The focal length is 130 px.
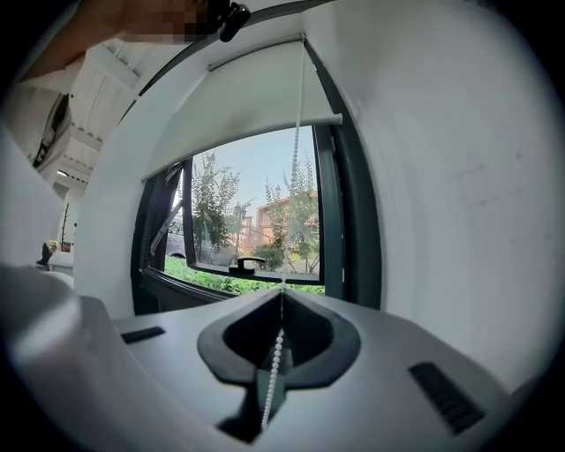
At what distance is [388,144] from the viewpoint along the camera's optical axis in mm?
120

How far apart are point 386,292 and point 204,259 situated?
69.4 centimetres

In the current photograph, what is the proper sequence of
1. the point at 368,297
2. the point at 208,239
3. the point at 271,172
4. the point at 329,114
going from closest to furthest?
the point at 368,297 → the point at 329,114 → the point at 271,172 → the point at 208,239

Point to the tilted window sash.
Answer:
[239, 266]

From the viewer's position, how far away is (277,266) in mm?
490

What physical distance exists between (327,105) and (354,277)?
0.366 meters

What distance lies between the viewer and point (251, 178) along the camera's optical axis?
0.517m

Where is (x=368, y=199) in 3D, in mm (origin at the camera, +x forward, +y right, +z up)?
(186, 135, 37)

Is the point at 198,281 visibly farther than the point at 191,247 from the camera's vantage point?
Yes

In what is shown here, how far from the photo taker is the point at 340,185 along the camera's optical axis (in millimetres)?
244

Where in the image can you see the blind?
(248,98)

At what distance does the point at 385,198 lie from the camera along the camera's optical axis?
0.500ft

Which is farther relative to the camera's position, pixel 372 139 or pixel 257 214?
pixel 257 214

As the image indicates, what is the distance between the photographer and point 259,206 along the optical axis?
0.508 m

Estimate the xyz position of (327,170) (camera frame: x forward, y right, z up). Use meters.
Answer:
(0.250, 0.092, 0.107)

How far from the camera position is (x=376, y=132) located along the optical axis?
5.61 inches

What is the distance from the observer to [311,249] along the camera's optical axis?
45.1 centimetres

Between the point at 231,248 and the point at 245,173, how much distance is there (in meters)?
0.322

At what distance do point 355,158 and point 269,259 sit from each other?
0.427 metres
